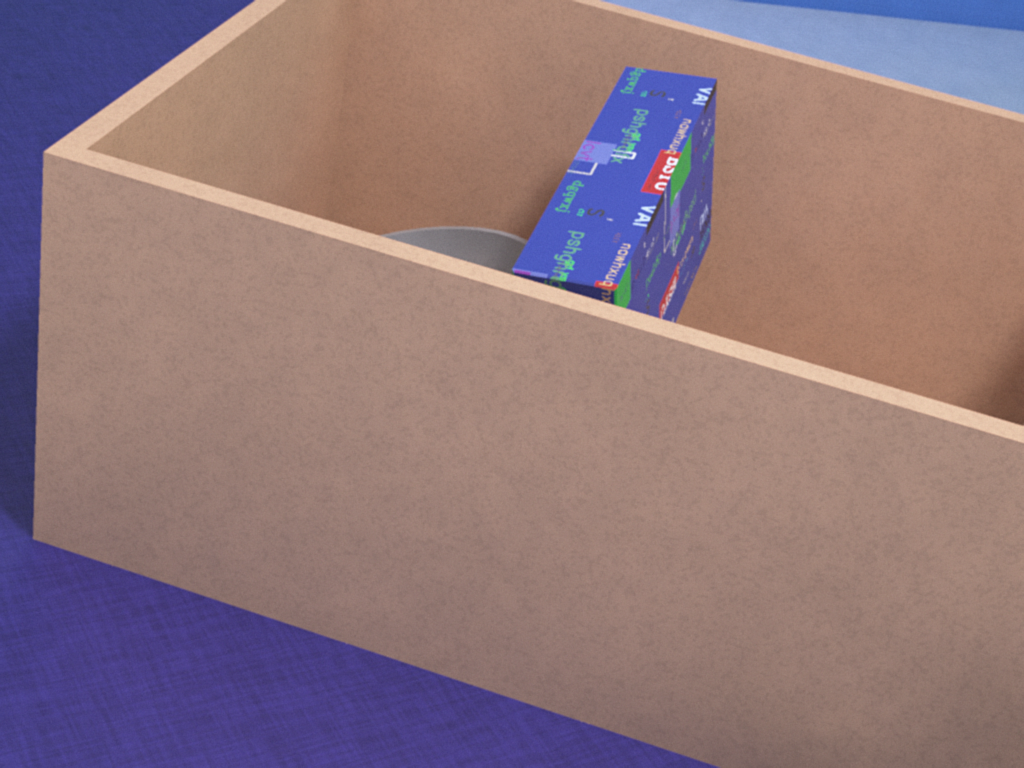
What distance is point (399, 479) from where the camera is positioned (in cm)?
58.6

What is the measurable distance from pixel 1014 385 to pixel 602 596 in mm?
329

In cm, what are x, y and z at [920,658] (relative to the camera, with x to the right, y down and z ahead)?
(14.1, 9.4, 56.3)

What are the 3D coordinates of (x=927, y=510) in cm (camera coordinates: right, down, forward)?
(13.6, 4.1, 53.4)

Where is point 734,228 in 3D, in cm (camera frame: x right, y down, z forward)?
(11.2, -7.8, 82.0)

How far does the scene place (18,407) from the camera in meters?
0.720

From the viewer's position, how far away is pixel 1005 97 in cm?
379.3

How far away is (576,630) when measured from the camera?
0.598m

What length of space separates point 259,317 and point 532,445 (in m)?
0.105

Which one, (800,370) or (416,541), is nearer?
(800,370)

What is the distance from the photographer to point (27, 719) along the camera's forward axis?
57.0 cm

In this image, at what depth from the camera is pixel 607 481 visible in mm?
562

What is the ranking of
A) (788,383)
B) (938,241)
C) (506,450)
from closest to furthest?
(788,383)
(506,450)
(938,241)

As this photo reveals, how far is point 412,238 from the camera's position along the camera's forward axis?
31.08 inches

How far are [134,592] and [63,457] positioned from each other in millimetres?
59

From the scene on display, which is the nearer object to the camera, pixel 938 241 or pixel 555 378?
pixel 555 378

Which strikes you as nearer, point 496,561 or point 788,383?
point 788,383

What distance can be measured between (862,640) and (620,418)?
116 millimetres

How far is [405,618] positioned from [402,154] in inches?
12.29

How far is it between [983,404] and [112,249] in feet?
1.517

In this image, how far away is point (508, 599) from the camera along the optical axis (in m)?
0.599

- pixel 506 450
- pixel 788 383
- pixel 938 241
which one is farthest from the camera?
pixel 938 241

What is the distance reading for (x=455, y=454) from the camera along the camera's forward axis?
57.4cm
